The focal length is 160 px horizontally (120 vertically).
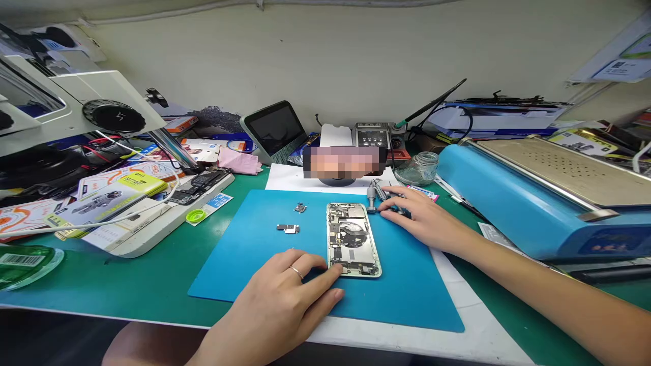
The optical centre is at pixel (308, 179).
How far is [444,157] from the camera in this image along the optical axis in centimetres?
34.5

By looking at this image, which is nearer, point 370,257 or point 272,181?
point 370,257

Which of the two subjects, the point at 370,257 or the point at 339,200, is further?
the point at 339,200

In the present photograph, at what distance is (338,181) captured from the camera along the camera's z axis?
370mm

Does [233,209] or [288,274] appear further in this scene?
[233,209]

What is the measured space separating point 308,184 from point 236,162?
19.3cm

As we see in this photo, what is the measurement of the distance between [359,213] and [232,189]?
0.282 meters

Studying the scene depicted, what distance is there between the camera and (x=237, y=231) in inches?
10.92

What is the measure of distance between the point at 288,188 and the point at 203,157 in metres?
0.246

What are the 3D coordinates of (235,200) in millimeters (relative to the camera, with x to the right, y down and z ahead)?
(-154, 59, 340)

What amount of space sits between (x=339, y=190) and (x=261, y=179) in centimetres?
18.9

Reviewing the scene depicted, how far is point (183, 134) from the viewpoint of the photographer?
0.497 metres

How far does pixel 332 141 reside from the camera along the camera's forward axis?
0.406m

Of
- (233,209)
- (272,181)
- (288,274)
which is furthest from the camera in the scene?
(272,181)

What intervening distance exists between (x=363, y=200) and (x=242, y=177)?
291mm

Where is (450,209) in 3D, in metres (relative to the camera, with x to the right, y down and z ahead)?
(0.272, 0.077, 0.307)

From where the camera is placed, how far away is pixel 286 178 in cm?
37.3

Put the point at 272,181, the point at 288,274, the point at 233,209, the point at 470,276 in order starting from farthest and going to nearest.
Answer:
the point at 272,181 > the point at 233,209 > the point at 470,276 > the point at 288,274

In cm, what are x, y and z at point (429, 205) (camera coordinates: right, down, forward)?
(17.6, 5.1, 23.2)

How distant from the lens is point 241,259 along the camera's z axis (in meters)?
0.237

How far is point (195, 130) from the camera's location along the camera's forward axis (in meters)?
0.555

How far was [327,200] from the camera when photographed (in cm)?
32.1

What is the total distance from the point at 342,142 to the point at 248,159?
0.241m
